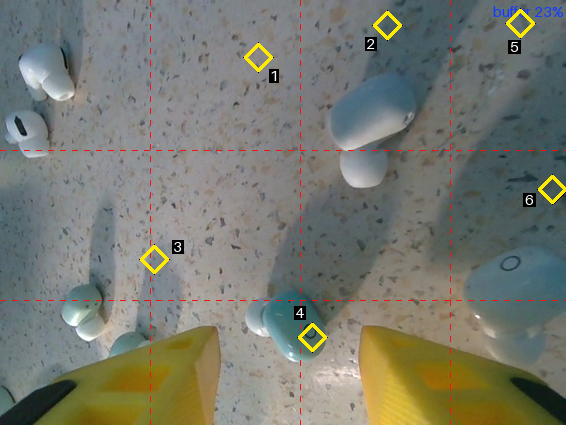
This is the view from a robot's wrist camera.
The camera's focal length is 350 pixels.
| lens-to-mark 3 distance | 14.5 cm |
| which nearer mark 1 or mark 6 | Mark 6 |
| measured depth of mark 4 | 10.3 cm |
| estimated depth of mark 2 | 8.7 cm |
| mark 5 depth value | 7.4 cm |
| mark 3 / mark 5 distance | 14.0 cm |
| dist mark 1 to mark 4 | 8.7 cm |
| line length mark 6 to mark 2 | 5.5 cm |
